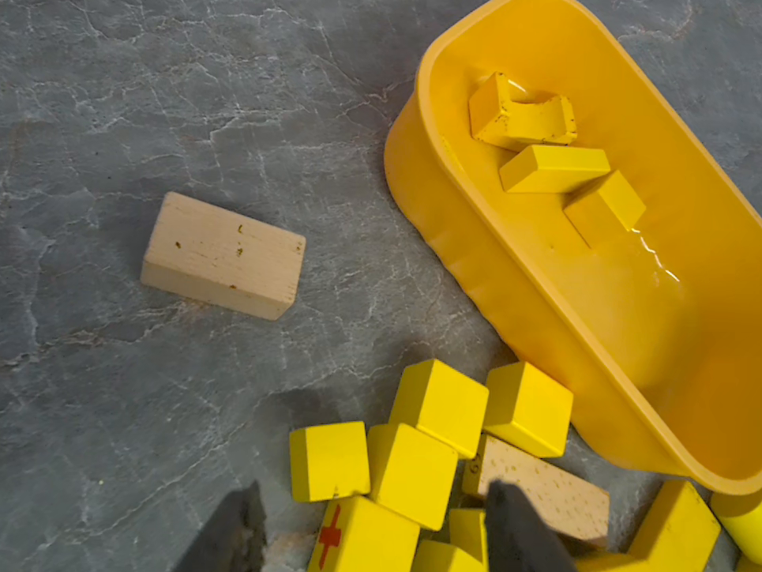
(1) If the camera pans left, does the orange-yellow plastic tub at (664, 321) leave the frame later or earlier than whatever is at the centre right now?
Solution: earlier
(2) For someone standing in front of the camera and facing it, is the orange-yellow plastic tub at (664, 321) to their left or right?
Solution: left
